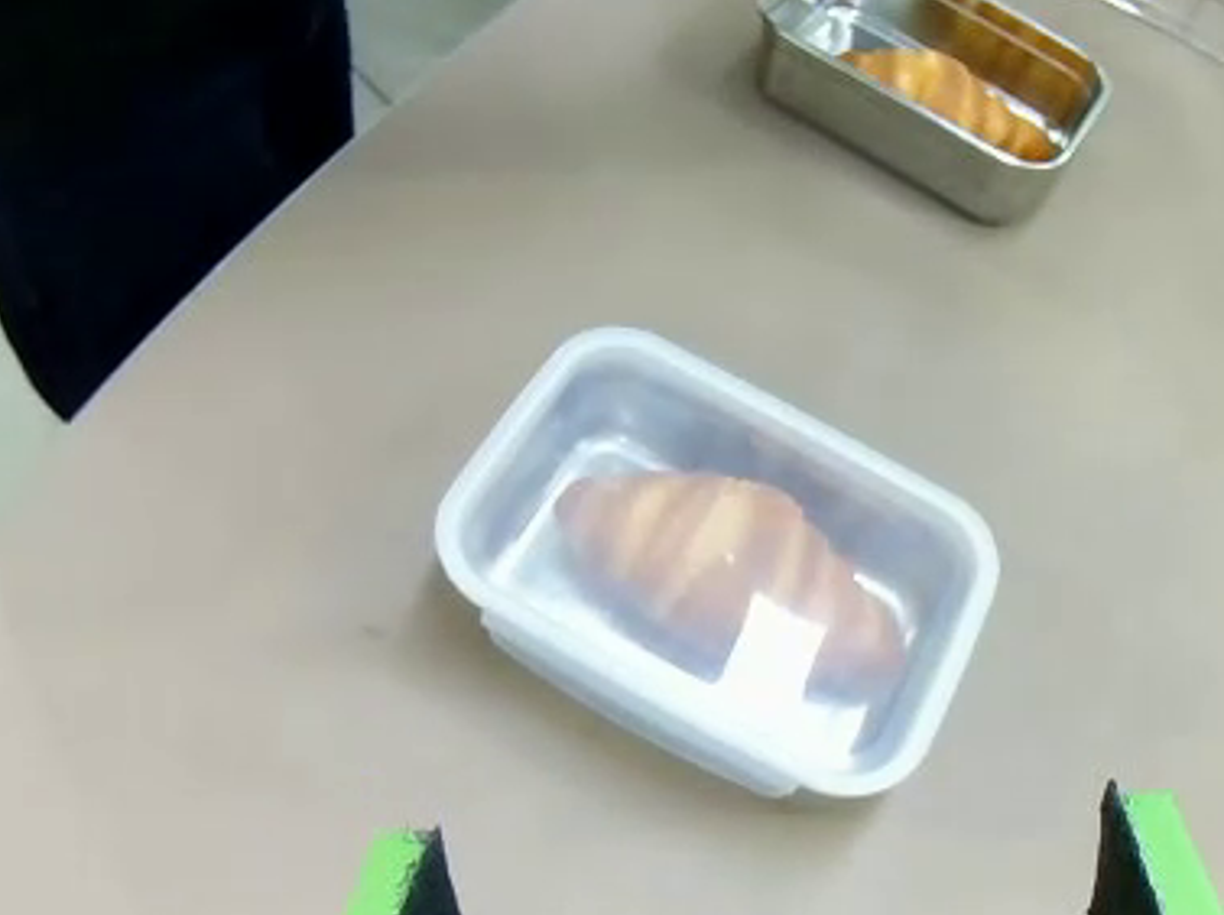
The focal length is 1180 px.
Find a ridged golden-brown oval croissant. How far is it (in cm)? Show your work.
Position in the image: (689, 543)
Edge pixels: (569, 542), (885, 603)
Size in pixels = √((885 - 569)² + (603 - 542)²) = 322 px
True size ≈ 13.1 cm
Distance from the camera = focal length · true size / size in pixels = 1180 · 13.1 / 322 = 48.0 cm
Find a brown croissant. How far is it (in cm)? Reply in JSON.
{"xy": [926, 79], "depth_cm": 61.4}
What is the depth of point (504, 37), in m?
0.62
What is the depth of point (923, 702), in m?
0.43
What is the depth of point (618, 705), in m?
0.43
